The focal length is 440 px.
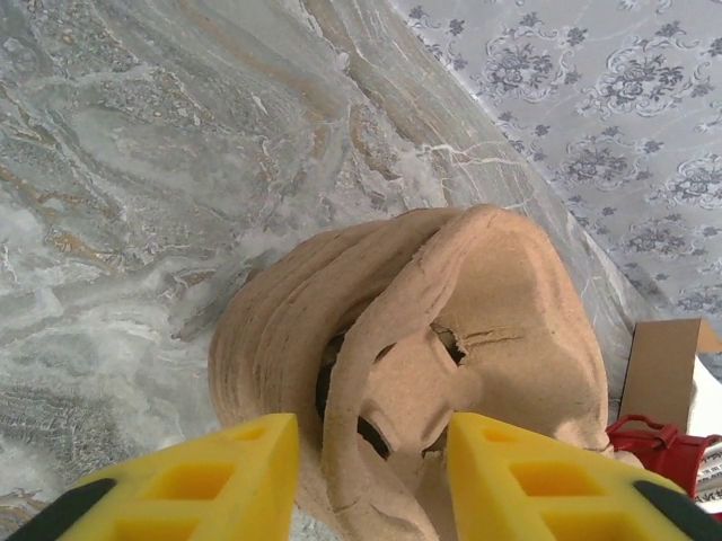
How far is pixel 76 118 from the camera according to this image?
19.4cm

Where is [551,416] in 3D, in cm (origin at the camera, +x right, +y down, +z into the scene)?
(6.8, 5.4, 16.2)

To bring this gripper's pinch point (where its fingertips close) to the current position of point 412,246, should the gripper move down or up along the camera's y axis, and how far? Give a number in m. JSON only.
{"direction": "up", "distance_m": 0.042}

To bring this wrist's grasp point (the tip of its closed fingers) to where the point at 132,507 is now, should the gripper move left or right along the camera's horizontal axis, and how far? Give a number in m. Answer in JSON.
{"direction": "left", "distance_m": 0.032}

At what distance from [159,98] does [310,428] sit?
0.185m

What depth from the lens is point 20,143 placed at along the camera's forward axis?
18.1cm

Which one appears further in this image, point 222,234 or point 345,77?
point 345,77

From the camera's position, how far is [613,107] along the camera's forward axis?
13.53 inches

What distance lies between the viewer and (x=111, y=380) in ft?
0.609

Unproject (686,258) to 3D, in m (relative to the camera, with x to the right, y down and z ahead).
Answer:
(0.323, -0.013, 0.442)

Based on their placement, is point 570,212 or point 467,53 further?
point 570,212

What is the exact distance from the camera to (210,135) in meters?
0.228

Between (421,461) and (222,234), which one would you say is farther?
(222,234)

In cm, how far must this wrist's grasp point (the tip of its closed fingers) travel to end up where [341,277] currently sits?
4.4

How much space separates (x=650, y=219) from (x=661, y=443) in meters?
0.248

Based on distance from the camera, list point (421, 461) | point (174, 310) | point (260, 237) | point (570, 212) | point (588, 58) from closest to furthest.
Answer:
1. point (421, 461)
2. point (174, 310)
3. point (260, 237)
4. point (588, 58)
5. point (570, 212)

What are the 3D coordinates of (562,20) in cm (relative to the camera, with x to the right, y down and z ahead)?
(13.7, -17.5, 30.6)

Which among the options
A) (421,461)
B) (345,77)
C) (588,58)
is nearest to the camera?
(421,461)

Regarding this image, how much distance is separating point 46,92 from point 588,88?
350 mm

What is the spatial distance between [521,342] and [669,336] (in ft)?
1.179

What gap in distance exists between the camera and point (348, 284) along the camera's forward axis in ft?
0.388

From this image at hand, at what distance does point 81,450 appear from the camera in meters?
0.176

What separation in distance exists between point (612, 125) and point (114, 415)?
0.393 metres

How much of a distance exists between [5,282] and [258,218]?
111 mm

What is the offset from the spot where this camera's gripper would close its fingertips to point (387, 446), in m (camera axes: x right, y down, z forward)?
(0.006, 0.025, 0.057)

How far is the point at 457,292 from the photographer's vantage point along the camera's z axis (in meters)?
0.158

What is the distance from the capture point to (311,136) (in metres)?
0.265
